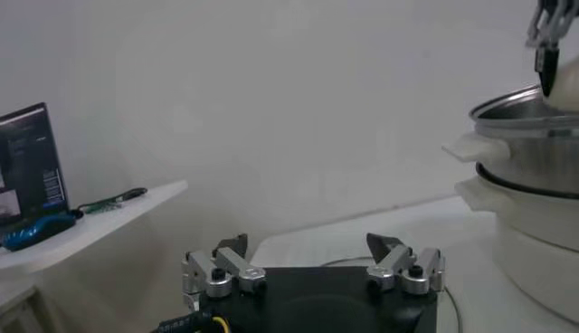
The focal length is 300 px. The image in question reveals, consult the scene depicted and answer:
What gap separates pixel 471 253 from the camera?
454 mm

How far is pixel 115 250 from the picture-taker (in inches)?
35.36

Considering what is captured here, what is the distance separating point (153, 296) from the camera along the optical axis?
91.4cm

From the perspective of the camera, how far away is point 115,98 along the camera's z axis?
0.78 metres

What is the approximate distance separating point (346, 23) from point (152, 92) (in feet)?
1.64

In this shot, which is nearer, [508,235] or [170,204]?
[508,235]

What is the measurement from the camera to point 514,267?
0.35 m

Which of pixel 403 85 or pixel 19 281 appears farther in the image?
pixel 19 281

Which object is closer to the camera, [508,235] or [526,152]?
[526,152]

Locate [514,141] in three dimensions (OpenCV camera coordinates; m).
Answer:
(0.218, -0.029, 0.286)

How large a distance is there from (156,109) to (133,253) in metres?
0.44

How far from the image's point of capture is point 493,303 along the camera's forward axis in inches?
13.81

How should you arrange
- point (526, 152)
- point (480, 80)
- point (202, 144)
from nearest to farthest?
point (526, 152), point (480, 80), point (202, 144)

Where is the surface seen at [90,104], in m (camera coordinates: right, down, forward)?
(-0.537, -0.180, 0.796)

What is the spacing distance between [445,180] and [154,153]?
2.398 feet

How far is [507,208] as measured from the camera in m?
0.32

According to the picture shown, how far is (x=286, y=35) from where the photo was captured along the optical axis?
66.8 centimetres

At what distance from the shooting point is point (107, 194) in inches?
33.47

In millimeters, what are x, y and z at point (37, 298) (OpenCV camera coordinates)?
(-859, 431, 1009)

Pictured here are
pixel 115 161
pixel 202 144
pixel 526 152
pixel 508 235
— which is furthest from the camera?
pixel 115 161

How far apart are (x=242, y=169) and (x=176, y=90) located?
0.26 metres

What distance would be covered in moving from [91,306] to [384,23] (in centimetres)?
118.9

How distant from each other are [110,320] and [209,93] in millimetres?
822
